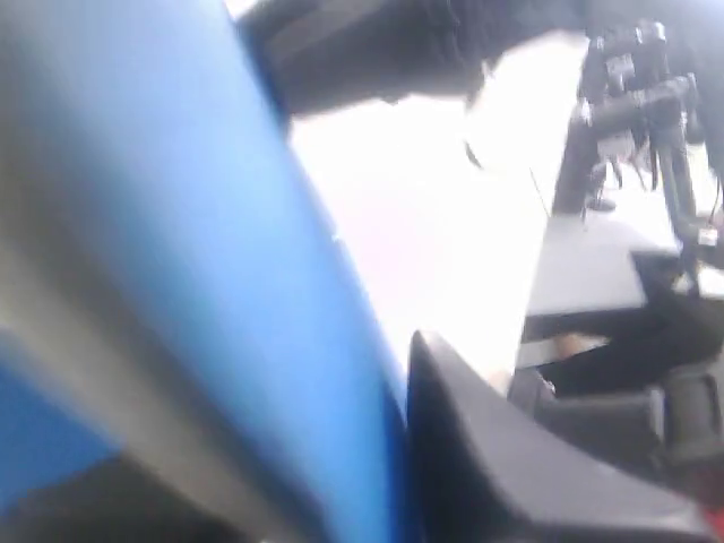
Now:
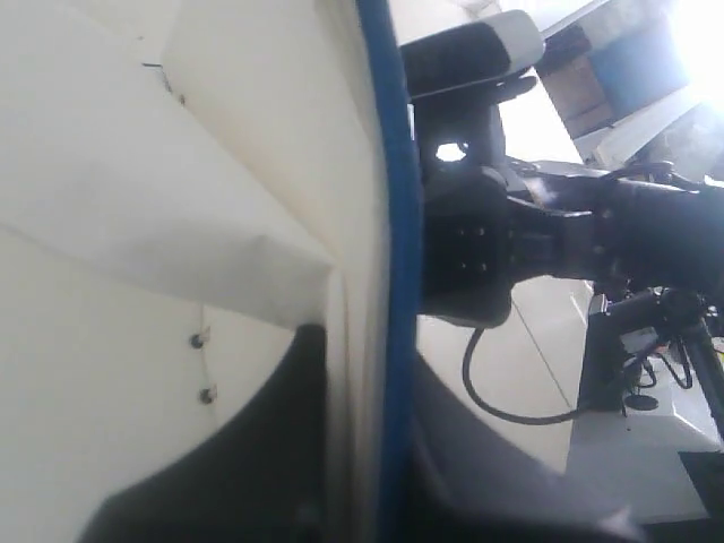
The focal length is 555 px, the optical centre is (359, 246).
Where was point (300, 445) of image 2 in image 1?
on the gripper
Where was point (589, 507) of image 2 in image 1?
on the gripper
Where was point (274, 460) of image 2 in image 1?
on the gripper
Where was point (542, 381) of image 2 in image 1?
[521, 184]
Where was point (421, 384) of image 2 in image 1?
on the gripper
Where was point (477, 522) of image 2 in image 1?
on the gripper
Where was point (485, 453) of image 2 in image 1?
on the gripper
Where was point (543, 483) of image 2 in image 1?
on the gripper
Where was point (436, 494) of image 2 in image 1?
on the gripper
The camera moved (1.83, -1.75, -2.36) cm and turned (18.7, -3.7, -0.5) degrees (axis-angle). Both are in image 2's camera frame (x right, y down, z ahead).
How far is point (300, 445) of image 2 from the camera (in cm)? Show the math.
In image 1: it moves with the camera, so can't triangulate
Depth by eye ≈ 7.1 cm
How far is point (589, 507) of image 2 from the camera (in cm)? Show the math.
In image 1: it moves with the camera, so can't triangulate
Depth by eye ≈ 5.6 cm
